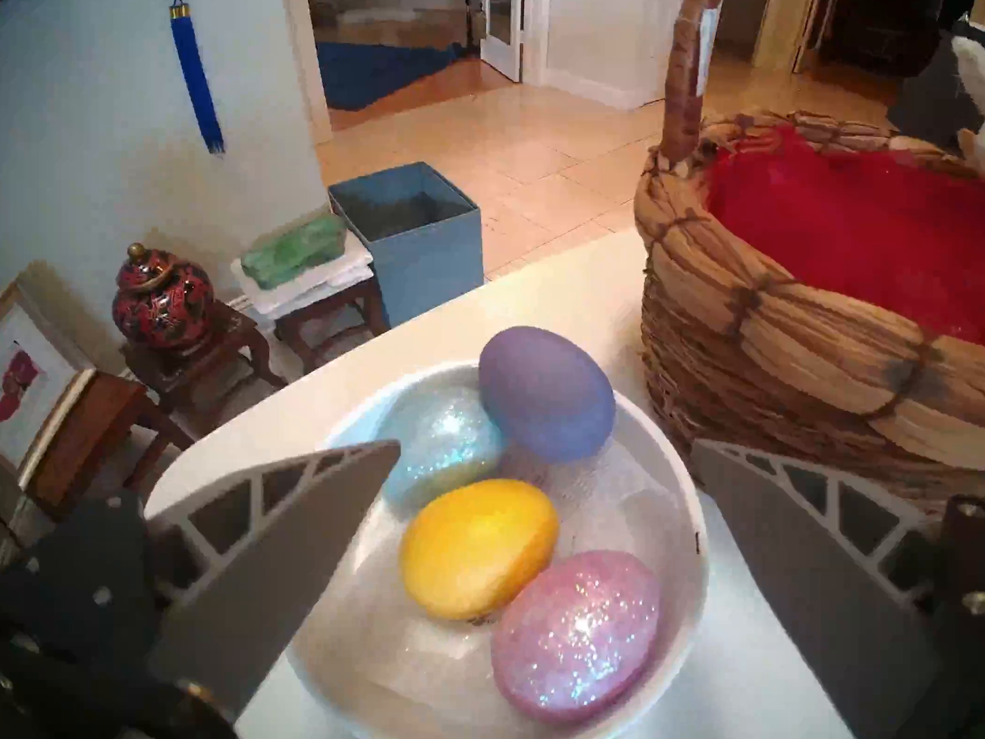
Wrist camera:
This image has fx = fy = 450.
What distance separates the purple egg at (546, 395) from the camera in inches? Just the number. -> 6
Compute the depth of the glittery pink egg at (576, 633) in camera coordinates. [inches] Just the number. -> 5
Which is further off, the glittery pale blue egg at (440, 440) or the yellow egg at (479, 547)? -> glittery pale blue egg
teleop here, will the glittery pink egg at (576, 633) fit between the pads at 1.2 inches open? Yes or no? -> no
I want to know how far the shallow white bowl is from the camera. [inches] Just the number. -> 6
